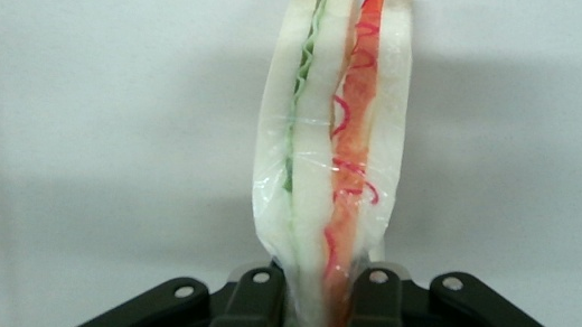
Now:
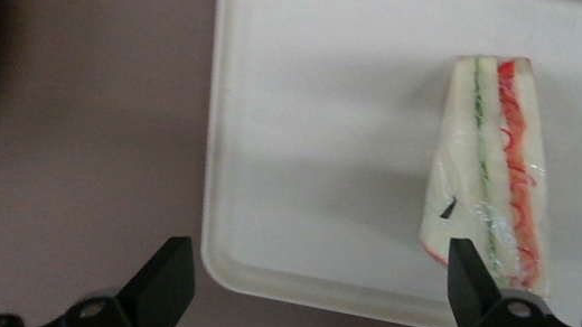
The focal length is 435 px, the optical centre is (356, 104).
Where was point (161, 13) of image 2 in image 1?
out of view
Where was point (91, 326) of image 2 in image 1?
on the gripper
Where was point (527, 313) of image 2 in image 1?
on the gripper
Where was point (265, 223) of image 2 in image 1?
[70, 292]
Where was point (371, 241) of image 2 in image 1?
hidden
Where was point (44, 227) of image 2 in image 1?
out of view
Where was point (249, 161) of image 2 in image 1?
[26, 206]
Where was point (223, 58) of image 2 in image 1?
out of view
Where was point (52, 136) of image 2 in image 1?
out of view
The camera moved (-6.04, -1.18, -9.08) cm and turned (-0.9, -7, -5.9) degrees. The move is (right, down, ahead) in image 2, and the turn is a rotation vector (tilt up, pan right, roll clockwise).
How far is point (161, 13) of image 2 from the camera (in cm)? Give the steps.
Same point in image 1: out of view, so can't triangulate
Estimated depth ≈ 30.3 cm
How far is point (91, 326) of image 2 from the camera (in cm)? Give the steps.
Same point in image 1: it moves with the camera, so can't triangulate
Estimated depth ≈ 9.8 cm
